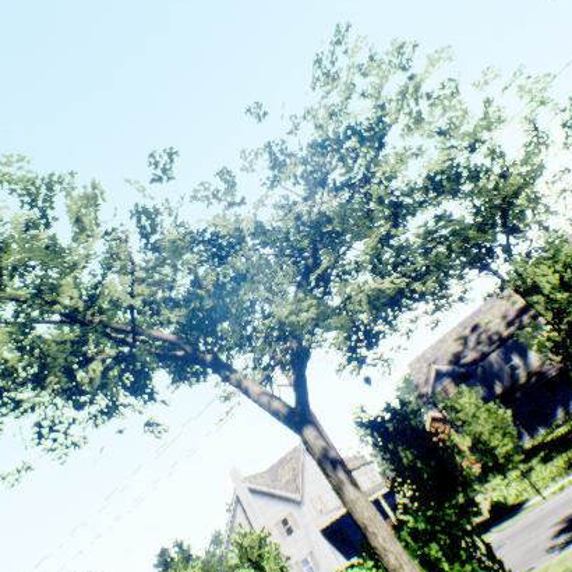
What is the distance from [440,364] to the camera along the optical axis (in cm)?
4148

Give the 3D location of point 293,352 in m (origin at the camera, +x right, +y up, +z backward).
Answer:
(0.12, -1.35, -9.78)

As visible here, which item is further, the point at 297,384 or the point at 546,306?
the point at 546,306

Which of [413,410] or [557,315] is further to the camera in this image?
[413,410]

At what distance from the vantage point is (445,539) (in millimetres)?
11164

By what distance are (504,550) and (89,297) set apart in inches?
787

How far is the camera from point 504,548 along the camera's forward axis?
20362mm

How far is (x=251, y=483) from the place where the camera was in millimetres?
46343

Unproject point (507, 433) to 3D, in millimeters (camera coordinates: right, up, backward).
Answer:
(11399, -7451, -24912)

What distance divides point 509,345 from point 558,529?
81.6 ft

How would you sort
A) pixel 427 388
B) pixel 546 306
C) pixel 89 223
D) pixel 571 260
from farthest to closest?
pixel 427 388 → pixel 546 306 → pixel 571 260 → pixel 89 223

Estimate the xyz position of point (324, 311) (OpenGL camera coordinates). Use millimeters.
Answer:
(729, -450, -9080)

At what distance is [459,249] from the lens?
35.0m

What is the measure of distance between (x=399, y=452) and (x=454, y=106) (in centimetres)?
1067

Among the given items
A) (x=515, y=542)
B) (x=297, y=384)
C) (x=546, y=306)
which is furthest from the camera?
(x=515, y=542)

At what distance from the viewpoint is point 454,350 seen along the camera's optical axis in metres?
45.0

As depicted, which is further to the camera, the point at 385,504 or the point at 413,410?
the point at 385,504

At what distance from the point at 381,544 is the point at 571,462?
24090 mm

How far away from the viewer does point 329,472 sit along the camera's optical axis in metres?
8.79

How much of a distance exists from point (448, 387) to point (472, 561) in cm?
3217

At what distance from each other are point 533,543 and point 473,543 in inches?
311

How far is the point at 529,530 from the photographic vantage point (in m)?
20.5

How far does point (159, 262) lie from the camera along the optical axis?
7.60m
